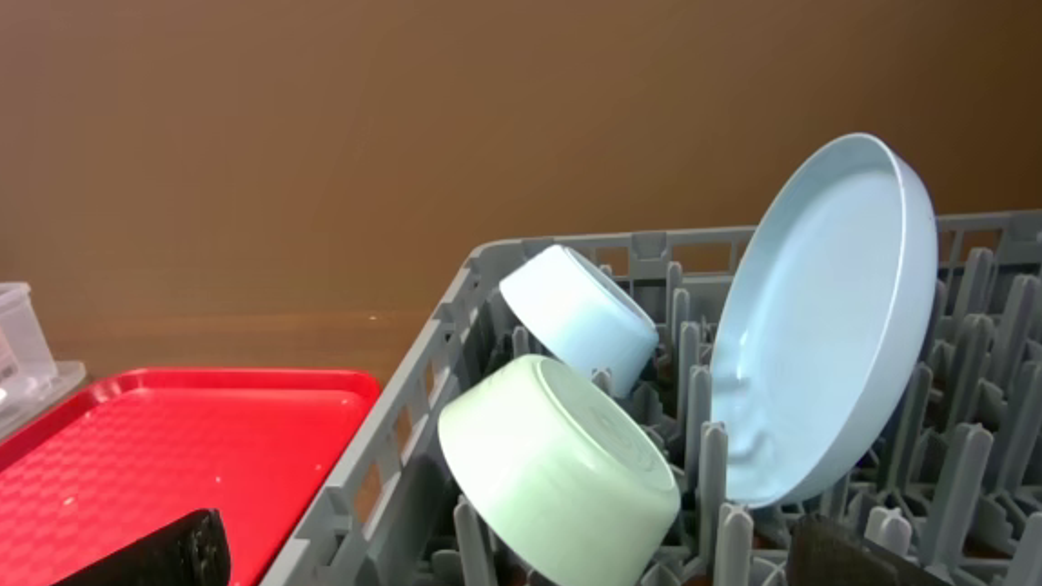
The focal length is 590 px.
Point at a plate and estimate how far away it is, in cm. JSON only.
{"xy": [834, 311], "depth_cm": 30.1}
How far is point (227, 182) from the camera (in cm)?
63.3
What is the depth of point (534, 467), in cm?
22.6
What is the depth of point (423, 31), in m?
0.535
